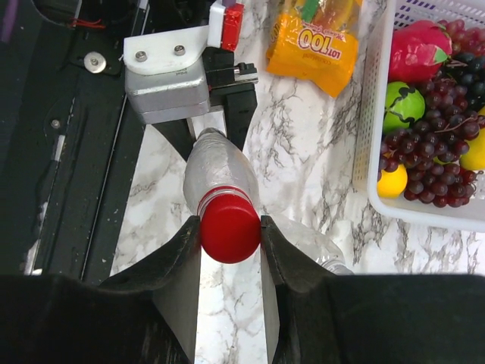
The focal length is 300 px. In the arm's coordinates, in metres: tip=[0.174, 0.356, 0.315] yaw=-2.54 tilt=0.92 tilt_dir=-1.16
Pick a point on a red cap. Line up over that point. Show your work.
Red cap: pixel (230, 227)
Spot straight below the gripper: (232, 223)
Error right in the image ≈ -0.003 m
Error up in the image ≈ -0.002 m
Image right, in the arm's axes = (cos(yaw), sin(yaw)) = (cos(-2.54), sin(-2.54)) = (-0.824, -0.566)
Image up, in the arm's axes = (-sin(yaw), cos(yaw)) = (0.566, -0.824)
Move = error right × image right + error up × image up = -0.003 × (-0.824, -0.566) + (-0.002) × (0.566, -0.824) = (0.001, 0.003) m
Target = tip + move = (0.174, 0.356) + (0.001, 0.003) = (0.175, 0.359) m
Distance to move = √(0.001² + 0.003²) = 0.003 m
Lined up already (within 0.02 m)? 0.003 < 0.02, so yes
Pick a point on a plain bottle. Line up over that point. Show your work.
Plain bottle: pixel (307, 241)
Spot straight below the gripper: (232, 223)
Error right in the image ≈ 0.112 m
Error up in the image ≈ -0.038 m
Image right, in the arm's axes = (cos(yaw), sin(yaw)) = (cos(-2.54), sin(-2.54)) = (-0.824, -0.566)
Image up, in the arm's axes = (-sin(yaw), cos(yaw)) = (0.566, -0.824)
Move = error right × image right + error up × image up = 0.112 × (-0.824, -0.566) + (-0.038) × (0.566, -0.824) = (-0.114, -0.032) m
Target = tip + move = (0.174, 0.356) + (-0.114, -0.032) = (0.060, 0.324) m
Distance to move = √((-0.114)² + (-0.032)²) = 0.118 m
Lined up already (within 0.02 m)? 0.118 ≥ 0.02, so no
